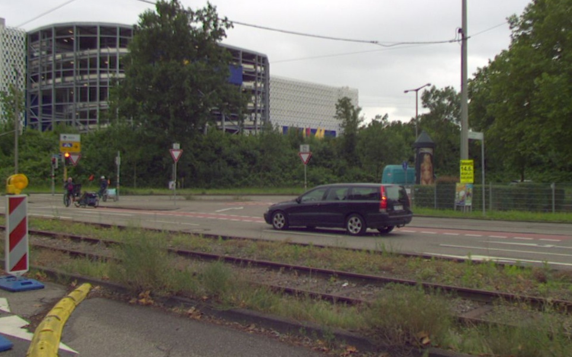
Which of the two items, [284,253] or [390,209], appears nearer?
[284,253]

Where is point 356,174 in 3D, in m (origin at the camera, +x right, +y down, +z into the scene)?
(8.76, -0.56, 73.49)

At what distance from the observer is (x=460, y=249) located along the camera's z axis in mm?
13502

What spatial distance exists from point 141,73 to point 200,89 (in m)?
7.71

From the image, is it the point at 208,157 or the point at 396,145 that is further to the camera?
the point at 208,157

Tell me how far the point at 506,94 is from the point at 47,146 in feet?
170

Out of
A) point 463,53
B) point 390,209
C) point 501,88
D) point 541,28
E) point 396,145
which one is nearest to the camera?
point 390,209

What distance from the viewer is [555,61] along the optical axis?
3494 centimetres

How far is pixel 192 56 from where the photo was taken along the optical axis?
215ft

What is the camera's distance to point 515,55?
4124 centimetres

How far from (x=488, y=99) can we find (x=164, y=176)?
39.0 meters

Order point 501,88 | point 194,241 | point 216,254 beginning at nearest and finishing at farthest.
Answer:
point 216,254
point 194,241
point 501,88

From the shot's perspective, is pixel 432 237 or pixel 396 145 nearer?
pixel 432 237

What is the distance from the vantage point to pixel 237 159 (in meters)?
72.7

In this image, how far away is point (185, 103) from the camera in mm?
61588

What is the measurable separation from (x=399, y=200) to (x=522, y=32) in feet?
95.0

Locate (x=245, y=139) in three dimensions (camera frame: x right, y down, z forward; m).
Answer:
(-5.40, -5.05, 78.33)

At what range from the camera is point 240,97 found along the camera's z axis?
68600 millimetres

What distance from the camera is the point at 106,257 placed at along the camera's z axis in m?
11.0

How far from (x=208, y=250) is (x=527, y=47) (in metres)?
33.5

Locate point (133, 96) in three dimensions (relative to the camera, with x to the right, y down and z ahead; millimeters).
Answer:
(-17471, -9240, 67491)

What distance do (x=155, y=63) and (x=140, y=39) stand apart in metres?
2.96

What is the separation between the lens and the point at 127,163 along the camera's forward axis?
70.5m
